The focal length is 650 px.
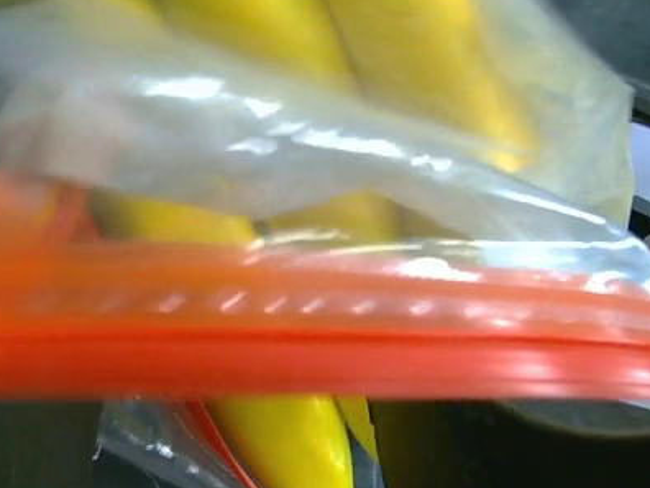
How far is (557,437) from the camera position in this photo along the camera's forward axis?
0.060 meters

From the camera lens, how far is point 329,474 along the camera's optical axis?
163 mm

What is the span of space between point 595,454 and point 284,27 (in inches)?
2.93

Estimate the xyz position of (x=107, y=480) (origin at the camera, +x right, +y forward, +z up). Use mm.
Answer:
(-54, 158, -59)

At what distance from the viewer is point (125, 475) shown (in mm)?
166

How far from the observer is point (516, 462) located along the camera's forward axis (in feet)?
0.221

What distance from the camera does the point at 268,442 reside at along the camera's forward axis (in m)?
0.155

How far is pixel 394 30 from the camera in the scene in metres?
0.104

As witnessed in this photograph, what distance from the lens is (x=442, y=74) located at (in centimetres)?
10.7

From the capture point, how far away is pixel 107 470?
0.158m

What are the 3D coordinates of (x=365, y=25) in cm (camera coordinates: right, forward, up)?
(0.6, 10.4, 3.5)

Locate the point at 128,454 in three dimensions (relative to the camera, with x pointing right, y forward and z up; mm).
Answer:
(-51, 166, -55)

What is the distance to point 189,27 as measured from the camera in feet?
0.322
